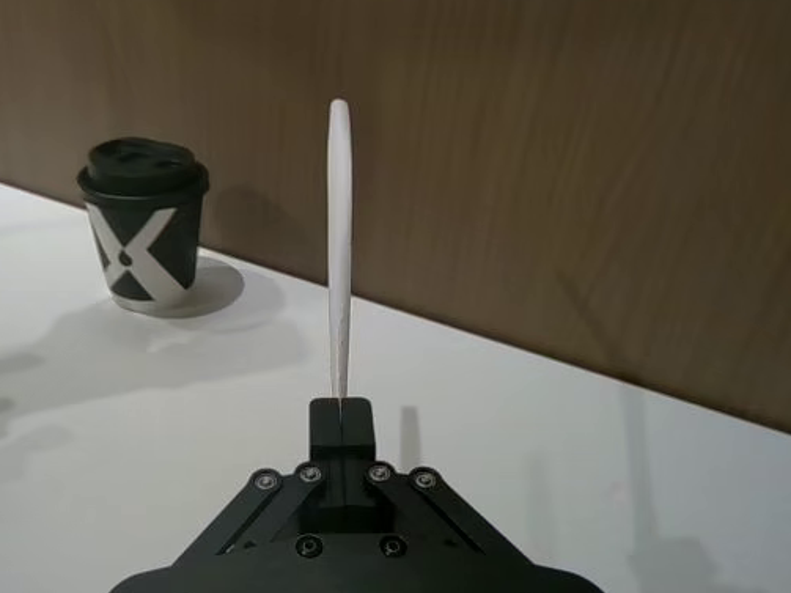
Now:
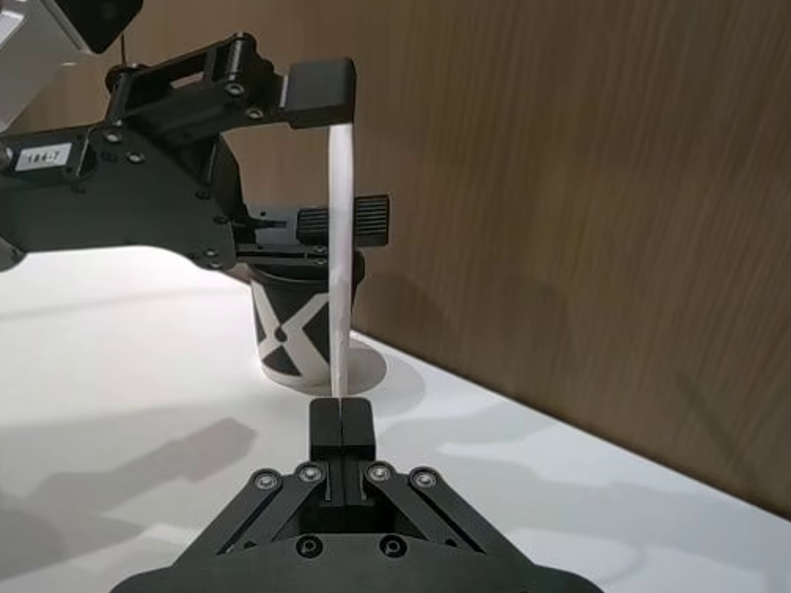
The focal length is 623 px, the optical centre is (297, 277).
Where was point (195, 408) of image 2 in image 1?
[39, 347]
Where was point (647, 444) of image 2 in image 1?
[494, 327]
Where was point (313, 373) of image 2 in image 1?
[166, 296]
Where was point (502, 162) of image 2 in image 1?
[340, 57]
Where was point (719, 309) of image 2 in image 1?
[550, 189]
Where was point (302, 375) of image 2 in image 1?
[155, 299]
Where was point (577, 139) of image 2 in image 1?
[411, 26]
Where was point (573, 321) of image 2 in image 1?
[420, 216]
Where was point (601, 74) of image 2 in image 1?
out of view
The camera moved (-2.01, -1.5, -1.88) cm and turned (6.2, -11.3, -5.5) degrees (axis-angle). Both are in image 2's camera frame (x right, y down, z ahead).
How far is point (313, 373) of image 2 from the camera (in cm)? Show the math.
Match in image 1: (166, 296)
Lens distortion: small
With the camera's turn undone = (166, 296) rotated by (-6.2, 11.3, 5.5) degrees = (286, 356)
Parallax in x = 286 - 313 = -27 px
Pixels from centre = 286 - 297 = -11 px
Depth = (focal length * move right - pixels from centre * move ahead) / parallax = (623 * (-2.01) - (-11) * (-1.88)) / (-27) = (-1252.23 - 20.68) / (-27) = -1272.91 / (-27) = 47.1 cm
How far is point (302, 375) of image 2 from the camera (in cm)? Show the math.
Match in image 1: (155, 299)
Lens distortion: small
With the camera's turn undone = (155, 299) rotated by (-6.2, 11.3, 5.5) degrees = (275, 358)
Parallax in x = 275 - 302 = -27 px
Pixels from centre = 275 - 297 = -22 px
Depth = (focal length * move right - pixels from centre * move ahead) / parallax = (623 * (-2.01) - (-22) * (-1.88)) / (-27) = (-1252.23 - 41.36) / (-27) = -1293.59 / (-27) = 47.9 cm
